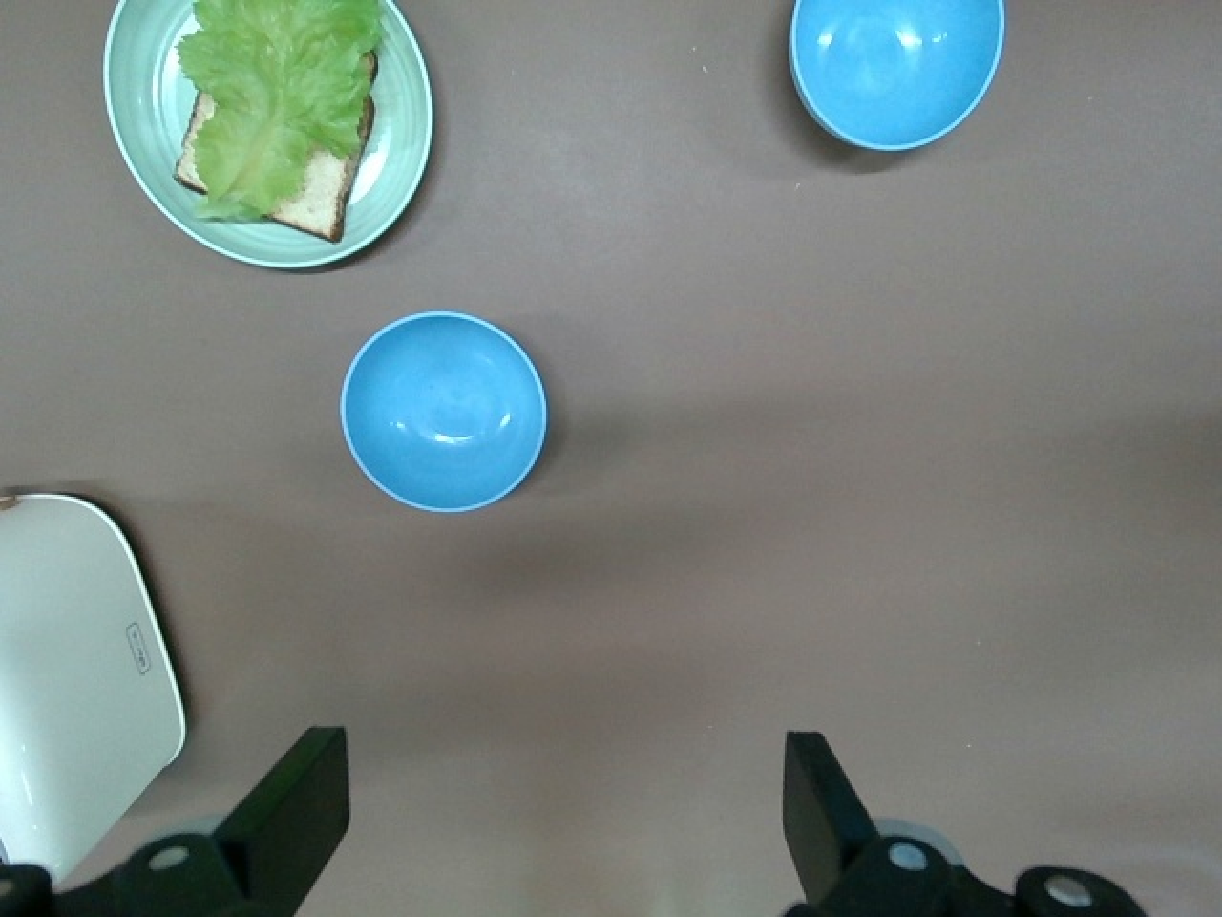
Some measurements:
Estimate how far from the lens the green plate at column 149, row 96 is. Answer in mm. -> 462 mm.
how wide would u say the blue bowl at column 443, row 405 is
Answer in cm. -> 13.2 cm.
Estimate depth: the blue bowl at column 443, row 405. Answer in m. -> 0.518 m.
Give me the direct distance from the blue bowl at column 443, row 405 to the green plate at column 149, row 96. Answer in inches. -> 10.4 in.
